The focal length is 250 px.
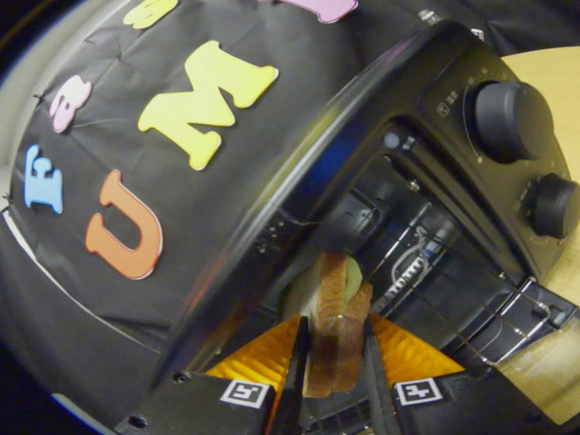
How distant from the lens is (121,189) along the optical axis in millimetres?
633

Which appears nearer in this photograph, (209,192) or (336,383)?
(336,383)

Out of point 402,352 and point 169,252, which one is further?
point 169,252

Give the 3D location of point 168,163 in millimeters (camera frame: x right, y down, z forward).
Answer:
(-331, -164, 609)

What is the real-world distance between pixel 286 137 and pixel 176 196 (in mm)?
329

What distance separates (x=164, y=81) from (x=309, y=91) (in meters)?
0.45

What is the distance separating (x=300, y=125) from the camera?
1.769ft

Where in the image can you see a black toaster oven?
(374,100)

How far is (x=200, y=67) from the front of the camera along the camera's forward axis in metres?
0.56

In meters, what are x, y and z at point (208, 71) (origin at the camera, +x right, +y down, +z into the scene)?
(-0.245, -0.454, 0.555)

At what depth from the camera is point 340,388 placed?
0.10 meters

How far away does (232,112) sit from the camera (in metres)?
0.57

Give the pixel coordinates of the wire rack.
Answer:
(450,286)

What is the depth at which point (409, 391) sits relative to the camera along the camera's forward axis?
5.4 cm

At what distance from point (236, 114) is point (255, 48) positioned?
0.736 ft

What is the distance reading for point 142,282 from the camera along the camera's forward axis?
2.149 feet

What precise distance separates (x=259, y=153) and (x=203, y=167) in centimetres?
14.9

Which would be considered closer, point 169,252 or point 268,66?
point 268,66

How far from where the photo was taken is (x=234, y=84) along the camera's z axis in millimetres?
552
